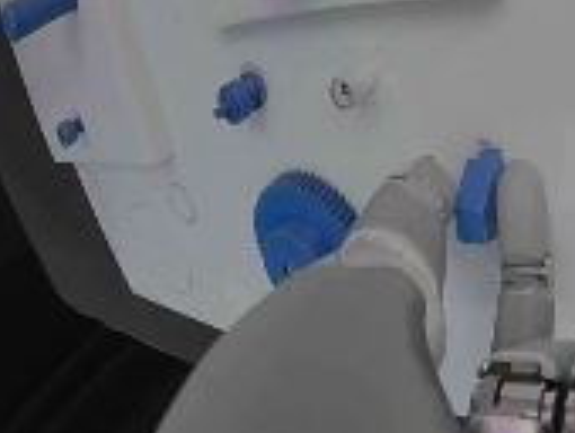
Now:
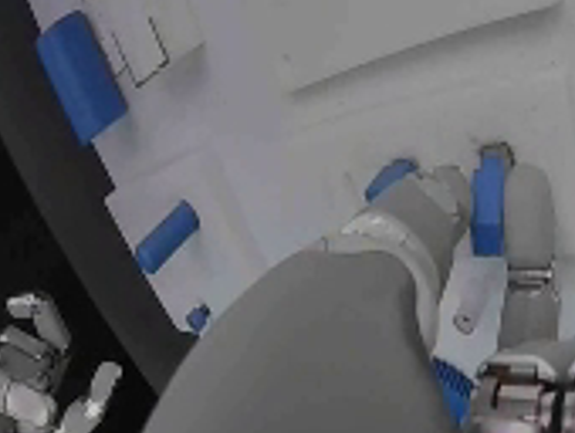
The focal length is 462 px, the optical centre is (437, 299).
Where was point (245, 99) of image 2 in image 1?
out of view
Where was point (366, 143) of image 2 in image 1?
out of view
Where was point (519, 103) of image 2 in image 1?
out of view
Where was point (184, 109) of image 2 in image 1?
out of view
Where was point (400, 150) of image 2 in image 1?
out of view
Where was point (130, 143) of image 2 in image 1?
out of view
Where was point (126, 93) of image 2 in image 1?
out of view
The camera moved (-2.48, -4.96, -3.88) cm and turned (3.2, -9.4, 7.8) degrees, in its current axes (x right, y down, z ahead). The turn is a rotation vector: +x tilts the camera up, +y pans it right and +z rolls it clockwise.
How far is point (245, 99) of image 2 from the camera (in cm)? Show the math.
Match in image 1: out of view, so can't triangulate
Depth ≈ 18.9 cm
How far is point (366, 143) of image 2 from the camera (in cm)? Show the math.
Match in image 1: out of view, so can't triangulate
Depth ≈ 16.5 cm
